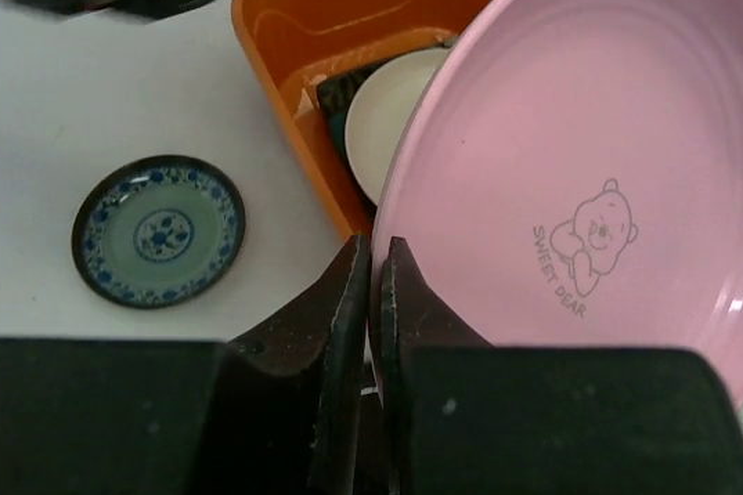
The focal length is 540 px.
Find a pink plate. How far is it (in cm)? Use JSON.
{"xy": [603, 183], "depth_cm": 18.0}
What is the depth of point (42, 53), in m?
0.58
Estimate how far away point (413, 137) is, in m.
0.14
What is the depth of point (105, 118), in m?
0.56
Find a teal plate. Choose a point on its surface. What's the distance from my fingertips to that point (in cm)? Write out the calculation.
Where the fingertips would meet: at (377, 248), depth ≈ 14.9 cm
Teal plate: at (161, 224), depth ≈ 50.8 cm
Ahead = object depth - fingertip depth = 50.8 - 14.9 = 35.9 cm
Right of the fingertips ≈ -21.9 cm
Down from the fingertips ≈ 1.8 cm
Total distance = sqrt(ahead^2 + right^2 + down^2) = sqrt(35.9^2 + (-21.9)^2 + 1.8^2) = 42.1 cm
